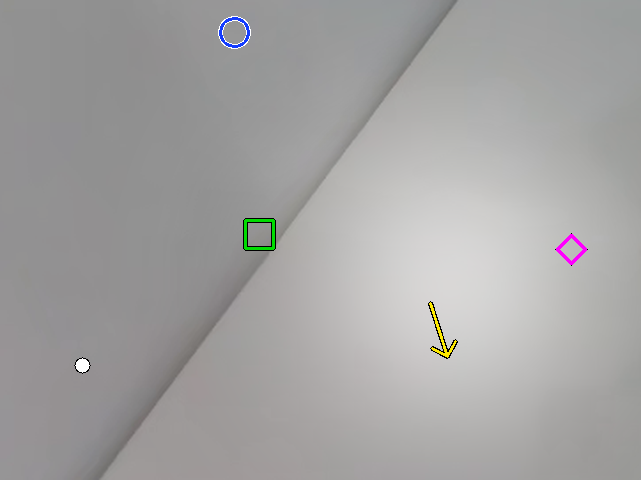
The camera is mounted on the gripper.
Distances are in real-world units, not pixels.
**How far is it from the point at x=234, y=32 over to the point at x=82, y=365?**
Around 14.3 cm.

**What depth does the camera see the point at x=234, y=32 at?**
Approximately 42.9 cm.

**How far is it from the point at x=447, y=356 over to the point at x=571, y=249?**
Somewhere around 6.8 cm.

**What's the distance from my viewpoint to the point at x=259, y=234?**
48.2 cm from the camera.

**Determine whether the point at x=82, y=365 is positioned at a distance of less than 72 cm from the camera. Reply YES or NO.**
YES

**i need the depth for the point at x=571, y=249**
About 43.2 cm from the camera.

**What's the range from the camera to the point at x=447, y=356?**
The depth is 41.7 cm.

